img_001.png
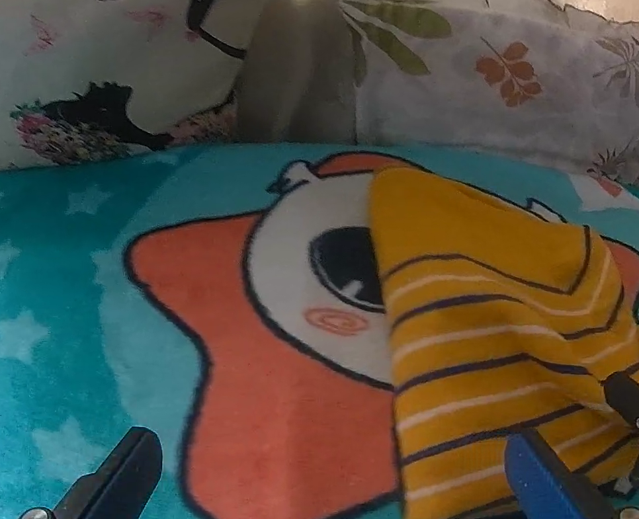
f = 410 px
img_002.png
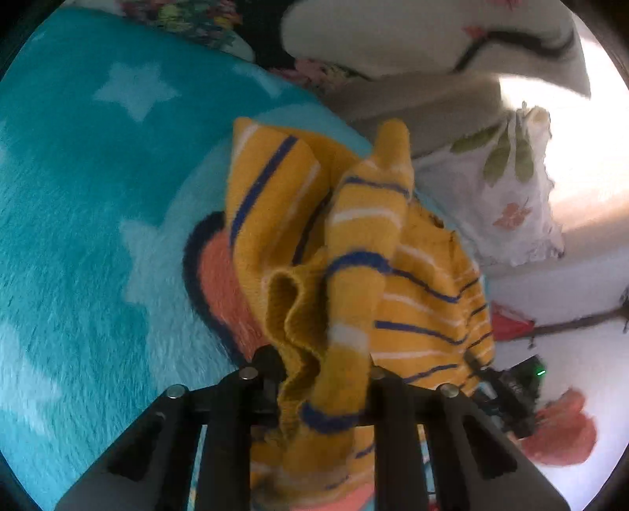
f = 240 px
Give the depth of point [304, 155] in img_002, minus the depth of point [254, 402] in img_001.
-13.3 centimeters

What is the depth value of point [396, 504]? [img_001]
Approx. 20.8 centimeters

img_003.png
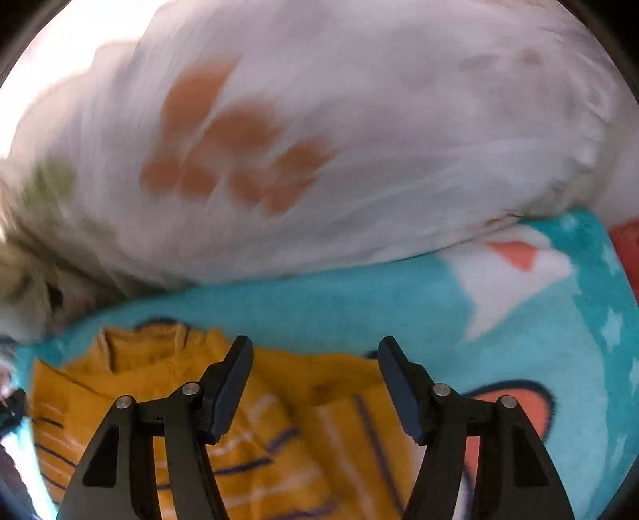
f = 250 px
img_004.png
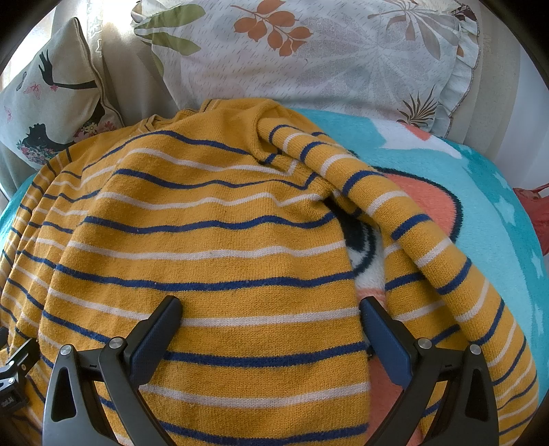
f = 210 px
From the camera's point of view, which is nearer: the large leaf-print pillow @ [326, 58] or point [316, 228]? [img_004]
Point [316, 228]

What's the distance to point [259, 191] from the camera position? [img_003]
Approx. 12.7 centimeters

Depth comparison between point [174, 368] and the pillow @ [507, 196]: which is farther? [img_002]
The pillow @ [507, 196]

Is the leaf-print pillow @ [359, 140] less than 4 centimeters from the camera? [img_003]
No

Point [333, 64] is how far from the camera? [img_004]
Approx. 17.8 centimeters

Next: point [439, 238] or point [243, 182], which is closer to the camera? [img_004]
Point [439, 238]

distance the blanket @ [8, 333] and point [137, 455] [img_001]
Approx. 27.6 centimeters

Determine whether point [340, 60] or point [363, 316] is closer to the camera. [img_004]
Point [363, 316]

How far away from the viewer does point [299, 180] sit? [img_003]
Approx. 12.5 centimeters

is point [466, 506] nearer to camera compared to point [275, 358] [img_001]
Yes

